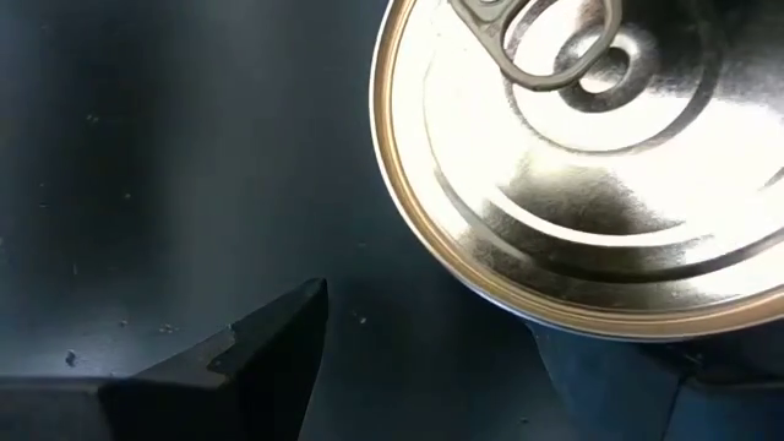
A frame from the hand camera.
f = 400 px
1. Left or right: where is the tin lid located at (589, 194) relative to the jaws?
For the tin lid located at (589, 194), it's right.
